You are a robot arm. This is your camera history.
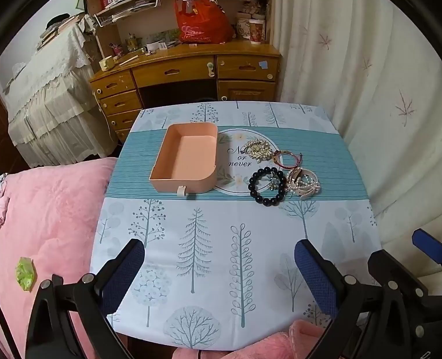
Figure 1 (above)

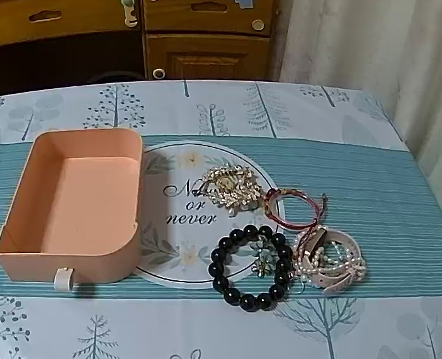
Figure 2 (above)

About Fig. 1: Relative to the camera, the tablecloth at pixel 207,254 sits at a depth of 12 inches.
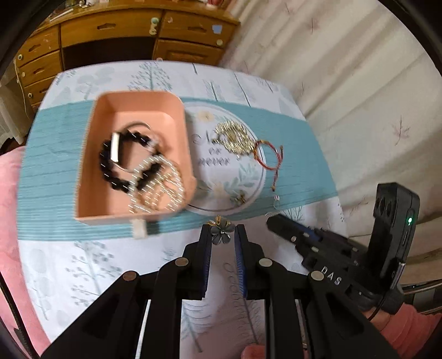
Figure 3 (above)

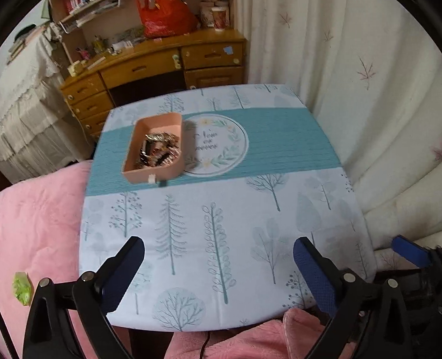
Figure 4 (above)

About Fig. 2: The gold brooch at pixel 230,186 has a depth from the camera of 17 inches.
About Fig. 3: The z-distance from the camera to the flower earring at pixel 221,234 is 5 inches.
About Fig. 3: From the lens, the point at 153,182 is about 8 inches away.
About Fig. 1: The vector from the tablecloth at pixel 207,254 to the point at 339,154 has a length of 17 inches.
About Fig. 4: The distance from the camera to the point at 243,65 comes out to 35 inches.
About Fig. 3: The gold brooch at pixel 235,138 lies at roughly 11 inches from the camera.
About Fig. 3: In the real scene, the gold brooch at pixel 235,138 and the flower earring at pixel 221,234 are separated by 8 inches, point to point.
